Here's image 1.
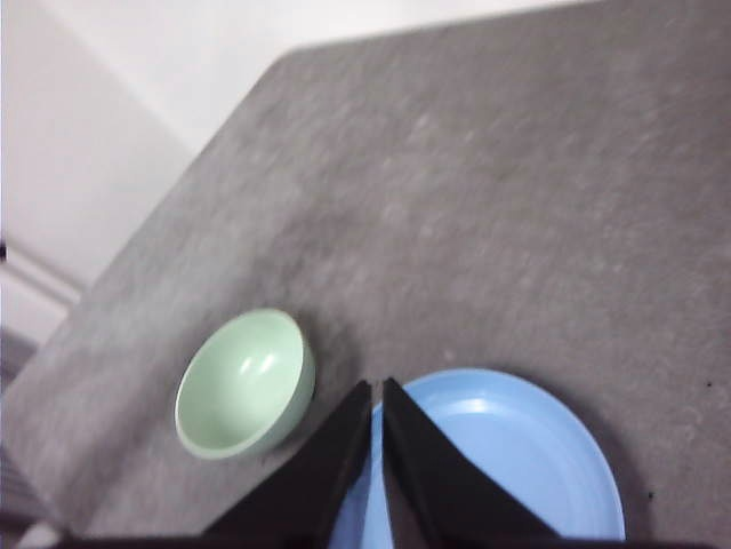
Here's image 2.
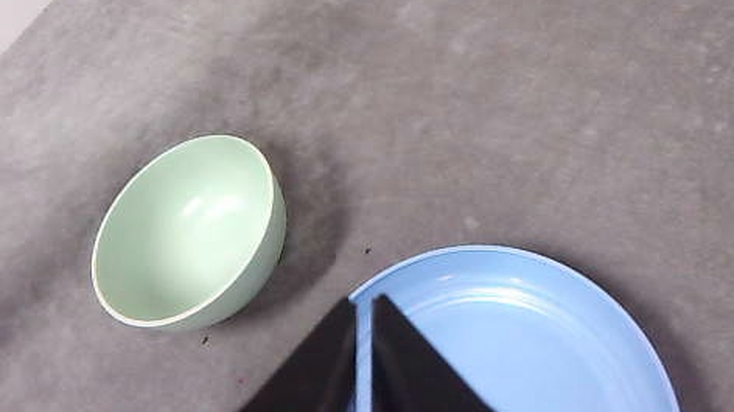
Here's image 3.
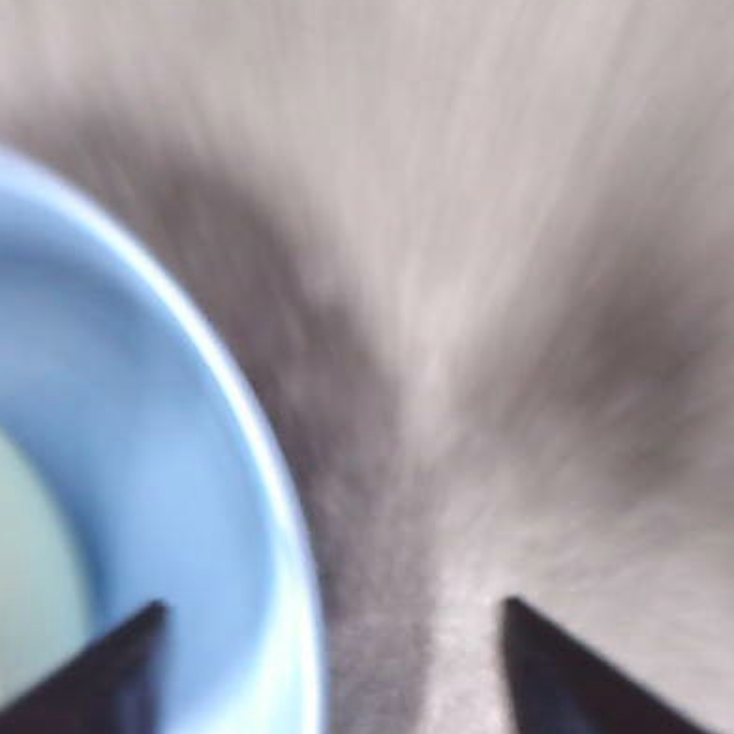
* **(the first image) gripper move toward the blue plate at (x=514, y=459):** Right: 95 mm / down: 174 mm / forward: 179 mm.
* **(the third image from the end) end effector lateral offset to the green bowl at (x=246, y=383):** Left: 127 mm.
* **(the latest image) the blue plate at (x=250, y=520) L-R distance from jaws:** Left: 16 mm.
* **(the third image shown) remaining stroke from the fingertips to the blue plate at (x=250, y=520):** 43 mm.
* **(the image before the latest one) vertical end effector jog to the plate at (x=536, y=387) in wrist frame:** Down: 167 mm.
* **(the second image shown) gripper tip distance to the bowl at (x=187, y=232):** 406 mm.
